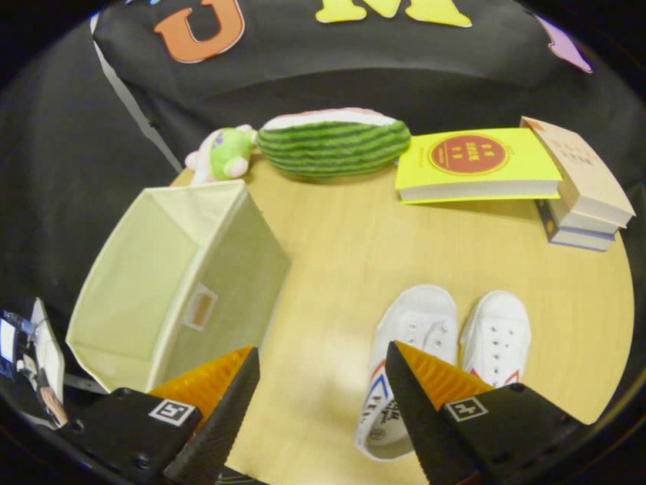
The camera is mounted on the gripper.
| the watermelon cushion at pixel (x=333, y=141) distance from viewpoint | 0.361 m |
| the yellow book at pixel (x=474, y=166) z distance from camera | 0.309 m |
| the green plush toy at pixel (x=225, y=153) depth | 0.475 m |
| the round wooden table at pixel (x=359, y=278) depth value | 0.320 m |
| camera range to the spot at pixel (x=255, y=344) | 0.279 m |
| distance camera to the spot at pixel (x=155, y=142) | 0.777 m |
| closer: the spot at pixel (x=347, y=91) or the spot at pixel (x=122, y=183) | The spot at pixel (x=347, y=91) |
| point-to-point distance the round wooden table at pixel (x=359, y=278)–the watermelon cushion at pixel (x=333, y=141) | 0.242 m |
